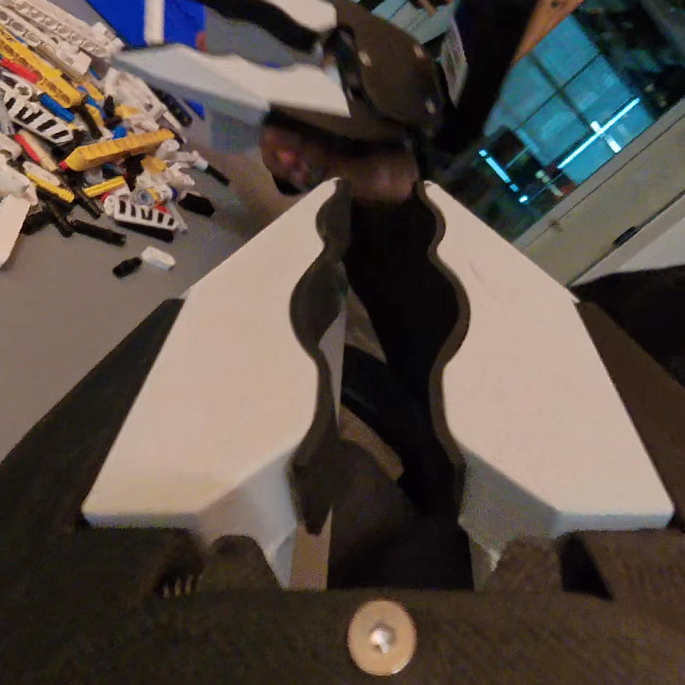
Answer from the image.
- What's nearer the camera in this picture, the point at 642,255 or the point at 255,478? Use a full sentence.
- Comparing the point at 642,255 and the point at 255,478, the smaller distance from the camera belongs to the point at 255,478.
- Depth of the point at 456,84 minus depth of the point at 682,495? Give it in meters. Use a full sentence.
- Relative to the camera, the point at 456,84 is deeper than the point at 682,495 by 0.207 meters.
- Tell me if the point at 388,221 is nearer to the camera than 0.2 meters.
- No
